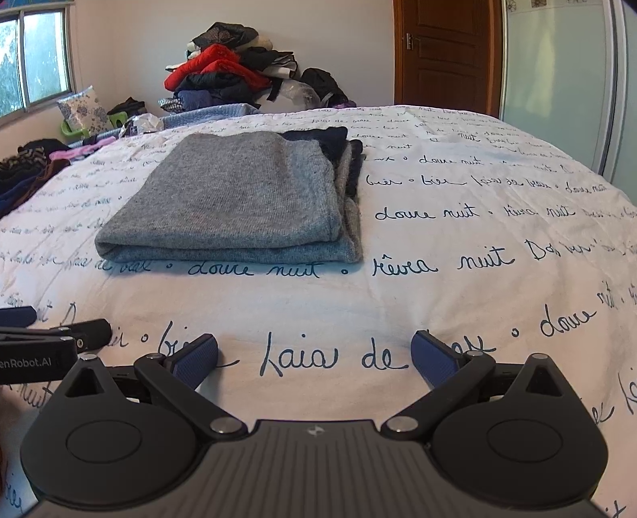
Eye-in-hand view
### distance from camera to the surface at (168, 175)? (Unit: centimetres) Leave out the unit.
25.0

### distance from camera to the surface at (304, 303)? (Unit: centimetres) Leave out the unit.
17.1

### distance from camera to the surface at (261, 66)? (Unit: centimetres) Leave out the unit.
169.8

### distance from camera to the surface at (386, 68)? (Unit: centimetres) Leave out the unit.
205.8

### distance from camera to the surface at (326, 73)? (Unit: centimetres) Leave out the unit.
203.3

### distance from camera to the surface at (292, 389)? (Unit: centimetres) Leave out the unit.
12.7

